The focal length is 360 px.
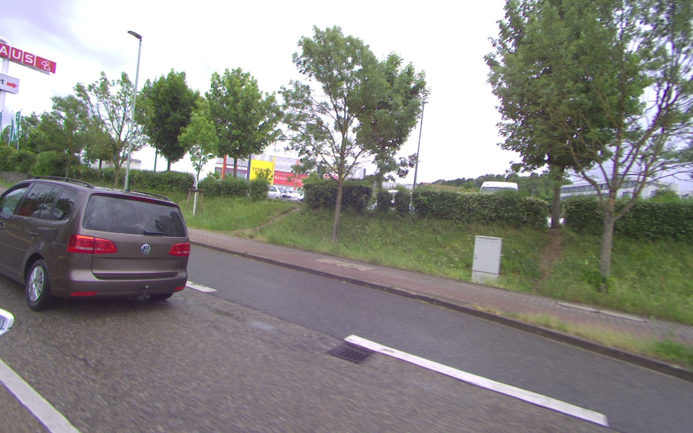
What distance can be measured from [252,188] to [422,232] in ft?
37.0

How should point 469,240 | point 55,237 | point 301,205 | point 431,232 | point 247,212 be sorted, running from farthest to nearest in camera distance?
point 301,205
point 247,212
point 431,232
point 469,240
point 55,237

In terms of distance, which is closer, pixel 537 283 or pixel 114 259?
pixel 114 259

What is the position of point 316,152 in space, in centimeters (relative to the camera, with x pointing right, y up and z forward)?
(-124, 282, 1407)

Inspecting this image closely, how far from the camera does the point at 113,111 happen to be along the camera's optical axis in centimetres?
2360

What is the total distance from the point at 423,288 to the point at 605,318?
12.6 feet

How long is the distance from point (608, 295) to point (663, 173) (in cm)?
322

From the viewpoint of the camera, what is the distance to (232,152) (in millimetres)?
25040

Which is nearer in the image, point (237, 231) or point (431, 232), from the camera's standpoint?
point (431, 232)

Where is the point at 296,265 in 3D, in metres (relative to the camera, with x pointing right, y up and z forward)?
(-1.40, -1.03, 9.70)

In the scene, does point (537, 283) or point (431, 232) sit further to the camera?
point (431, 232)

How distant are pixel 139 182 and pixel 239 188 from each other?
11.5m

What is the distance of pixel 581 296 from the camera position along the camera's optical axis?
9288 millimetres

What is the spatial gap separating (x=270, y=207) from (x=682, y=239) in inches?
703

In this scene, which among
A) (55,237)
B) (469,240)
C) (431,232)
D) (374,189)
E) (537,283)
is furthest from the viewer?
(374,189)

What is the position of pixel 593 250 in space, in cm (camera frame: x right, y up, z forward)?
(841, -79, 1219)

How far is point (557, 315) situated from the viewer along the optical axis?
7.32 metres

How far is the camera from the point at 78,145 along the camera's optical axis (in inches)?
1142

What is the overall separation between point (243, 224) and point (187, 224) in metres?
14.0

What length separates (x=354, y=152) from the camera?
55.7 feet

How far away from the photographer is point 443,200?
1551 centimetres

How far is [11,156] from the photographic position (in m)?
44.4

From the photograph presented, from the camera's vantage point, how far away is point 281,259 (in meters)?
10.5
